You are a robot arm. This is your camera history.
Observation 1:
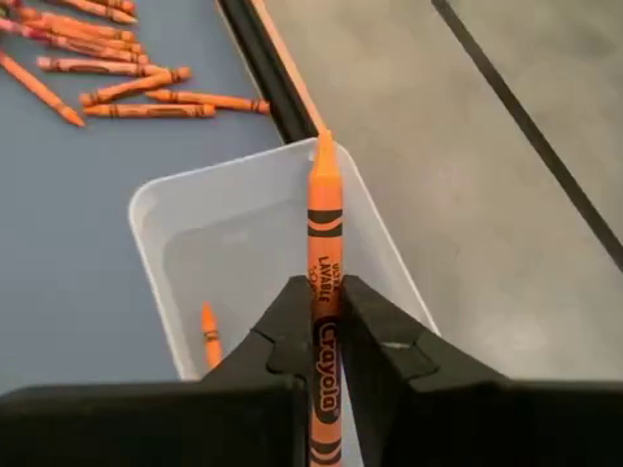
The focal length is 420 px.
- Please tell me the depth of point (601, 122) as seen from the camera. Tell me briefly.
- Its depth is about 1.64 m.
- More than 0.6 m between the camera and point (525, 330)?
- yes
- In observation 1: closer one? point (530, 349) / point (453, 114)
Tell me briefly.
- Point (530, 349) is closer to the camera.
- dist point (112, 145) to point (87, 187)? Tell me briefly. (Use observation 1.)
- Best guess: 0.04 m.
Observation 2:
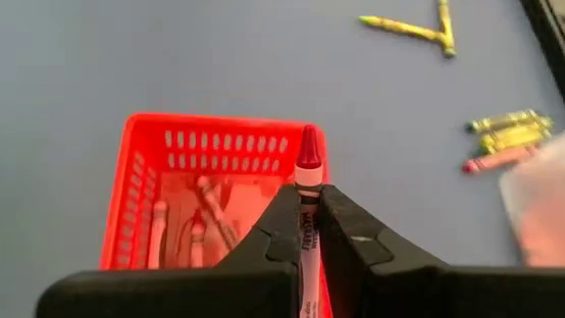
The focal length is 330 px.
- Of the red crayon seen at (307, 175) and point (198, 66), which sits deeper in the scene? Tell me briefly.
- I'd go with point (198, 66).
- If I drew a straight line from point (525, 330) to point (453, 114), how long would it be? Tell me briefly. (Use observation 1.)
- Best guess: 0.75 m.
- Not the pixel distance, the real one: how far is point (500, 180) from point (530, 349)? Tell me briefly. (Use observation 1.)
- Somewhere around 0.54 m.
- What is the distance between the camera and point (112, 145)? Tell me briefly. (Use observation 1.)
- About 0.28 m.
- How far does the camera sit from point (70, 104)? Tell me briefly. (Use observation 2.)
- 0.24 m.
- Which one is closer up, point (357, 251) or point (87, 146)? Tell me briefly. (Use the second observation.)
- The nearer one is point (357, 251).
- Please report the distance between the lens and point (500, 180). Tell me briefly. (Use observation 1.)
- Its depth is about 1.43 m.
